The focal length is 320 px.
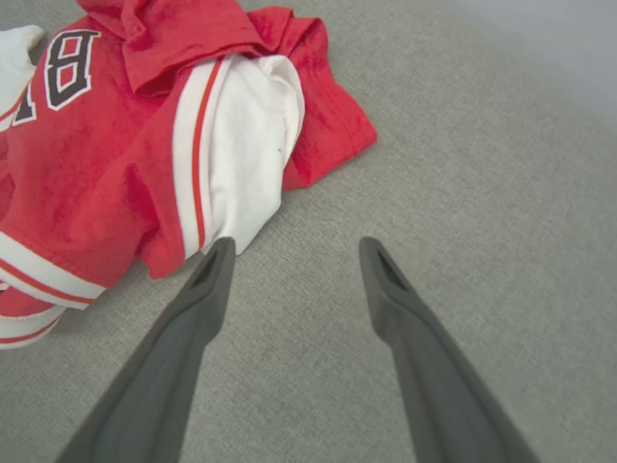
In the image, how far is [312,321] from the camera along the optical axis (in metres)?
0.193

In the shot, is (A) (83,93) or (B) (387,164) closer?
(A) (83,93)

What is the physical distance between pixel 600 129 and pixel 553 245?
127mm

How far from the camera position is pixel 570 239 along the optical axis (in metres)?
0.227

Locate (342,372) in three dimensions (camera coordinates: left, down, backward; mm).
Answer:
(-20, 85, -191)

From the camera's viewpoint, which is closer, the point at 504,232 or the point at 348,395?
the point at 348,395

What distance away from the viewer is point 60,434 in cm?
17.7

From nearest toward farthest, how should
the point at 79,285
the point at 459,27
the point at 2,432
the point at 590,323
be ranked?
the point at 79,285
the point at 2,432
the point at 590,323
the point at 459,27

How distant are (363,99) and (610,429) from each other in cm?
28.0

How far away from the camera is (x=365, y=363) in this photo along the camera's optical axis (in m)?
0.193

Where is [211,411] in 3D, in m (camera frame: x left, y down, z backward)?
(0.058, 0.107, -0.182)

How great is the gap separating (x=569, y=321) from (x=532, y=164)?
0.113m

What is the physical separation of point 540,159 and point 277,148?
7.98 inches

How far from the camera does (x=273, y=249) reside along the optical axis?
0.649 ft

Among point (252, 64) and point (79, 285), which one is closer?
point (79, 285)

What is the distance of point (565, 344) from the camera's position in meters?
0.211

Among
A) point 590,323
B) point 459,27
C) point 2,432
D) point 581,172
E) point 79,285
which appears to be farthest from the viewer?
point 459,27

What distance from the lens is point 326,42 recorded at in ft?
0.698

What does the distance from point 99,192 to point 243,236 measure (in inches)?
3.05

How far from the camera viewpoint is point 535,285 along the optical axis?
216 millimetres

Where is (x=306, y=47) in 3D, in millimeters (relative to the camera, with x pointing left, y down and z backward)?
(1, -123, -207)

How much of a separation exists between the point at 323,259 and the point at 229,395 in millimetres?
99

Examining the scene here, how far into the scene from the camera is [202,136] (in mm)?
162
